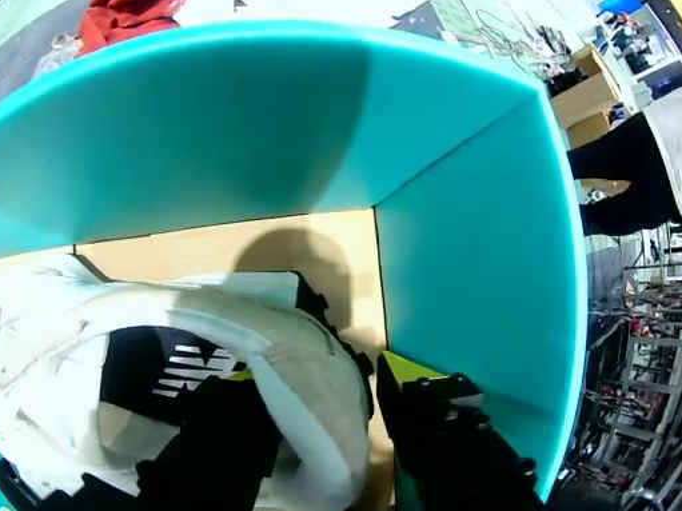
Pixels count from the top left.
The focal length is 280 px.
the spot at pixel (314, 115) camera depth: 6.5 centimeters
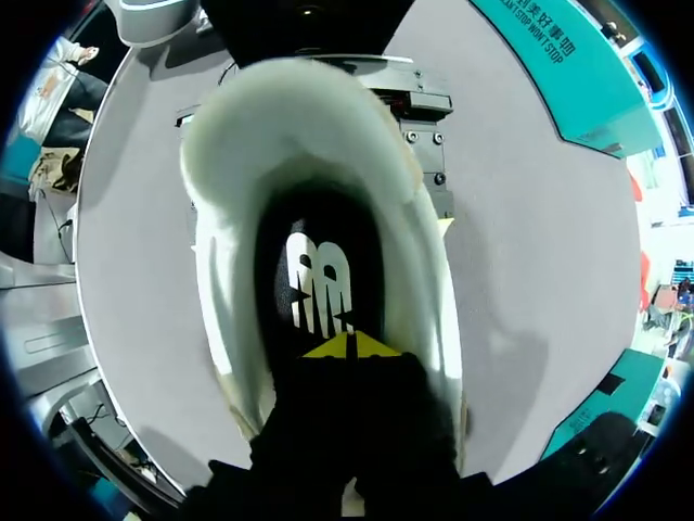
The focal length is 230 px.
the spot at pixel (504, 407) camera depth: 14.7 centimeters
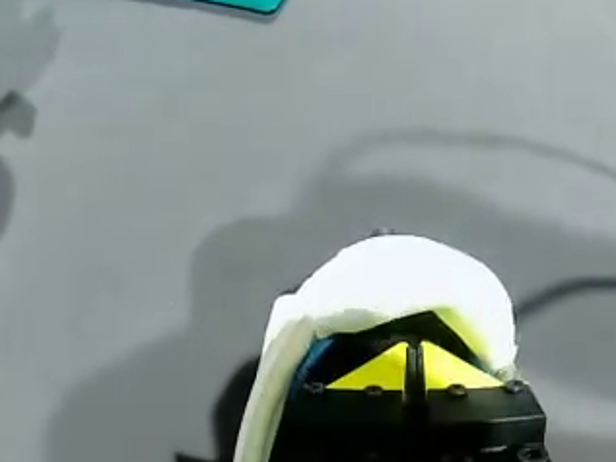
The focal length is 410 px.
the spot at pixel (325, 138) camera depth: 22.6 centimeters
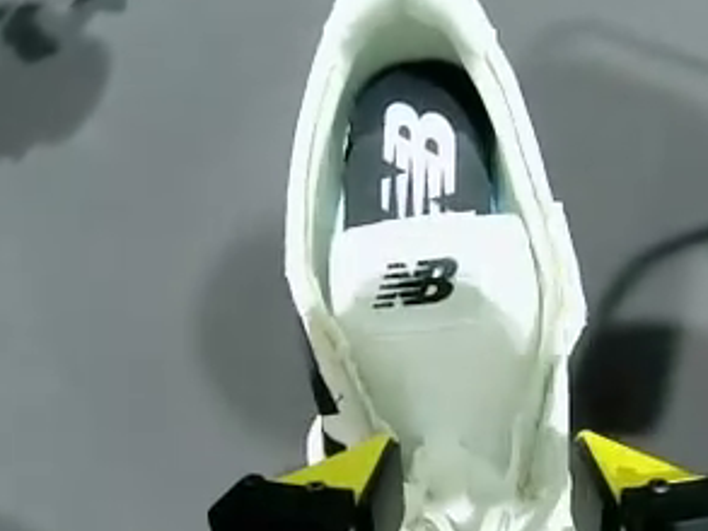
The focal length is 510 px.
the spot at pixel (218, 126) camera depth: 26.1 centimeters
